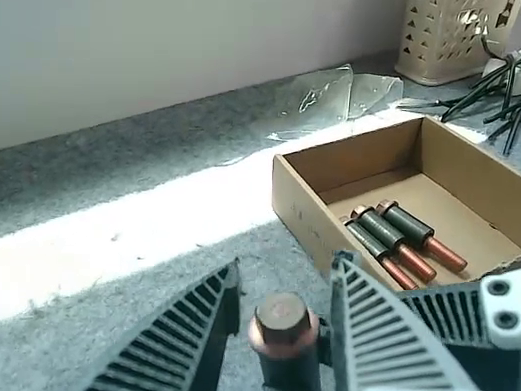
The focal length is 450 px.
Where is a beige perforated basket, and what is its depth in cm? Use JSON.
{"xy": [460, 1], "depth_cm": 50.0}
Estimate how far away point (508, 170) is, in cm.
32.8
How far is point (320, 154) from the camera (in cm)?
35.6
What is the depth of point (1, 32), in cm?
38.2
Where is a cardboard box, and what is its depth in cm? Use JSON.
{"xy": [491, 214], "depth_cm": 35.0}
